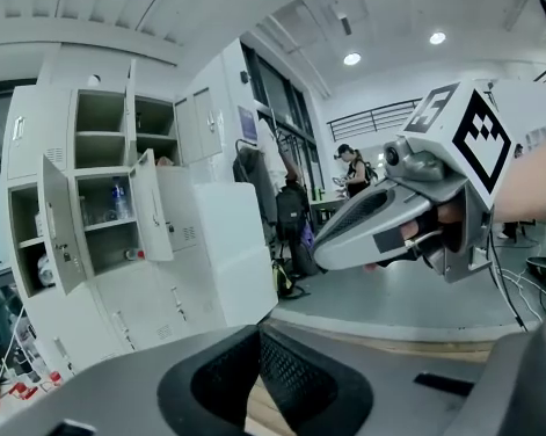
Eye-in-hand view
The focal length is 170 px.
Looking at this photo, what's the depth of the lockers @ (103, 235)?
about 0.711 m
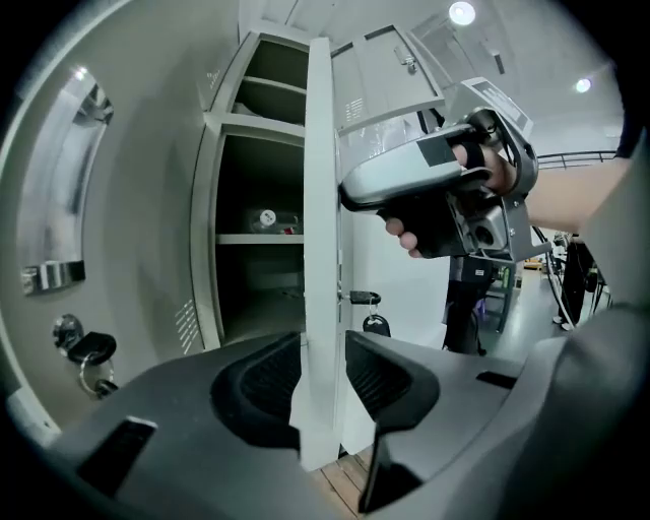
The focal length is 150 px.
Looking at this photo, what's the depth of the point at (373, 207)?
about 0.096 m
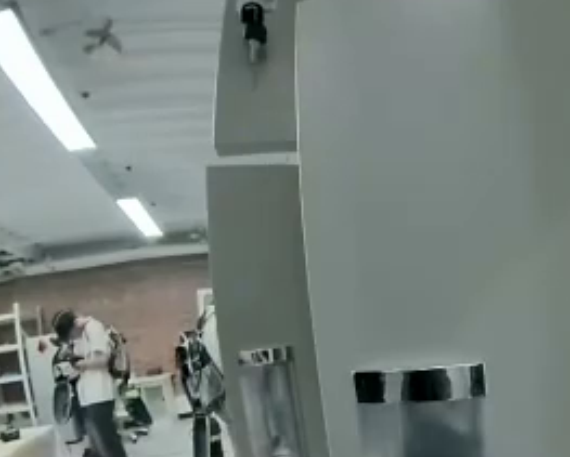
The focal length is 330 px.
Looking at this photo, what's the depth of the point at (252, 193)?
about 0.275 m
